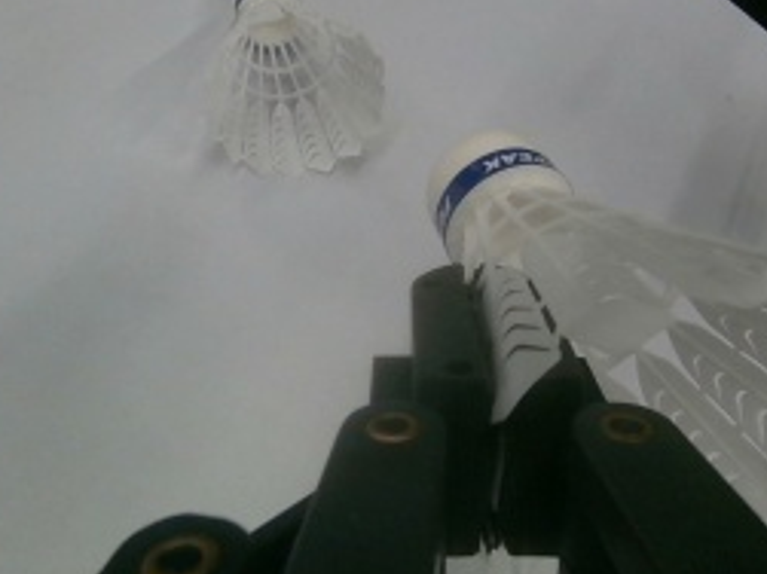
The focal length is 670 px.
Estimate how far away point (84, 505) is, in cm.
17.8
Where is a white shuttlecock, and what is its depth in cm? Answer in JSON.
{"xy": [294, 68], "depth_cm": 25.7}
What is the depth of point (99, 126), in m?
0.22
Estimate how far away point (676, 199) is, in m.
0.32
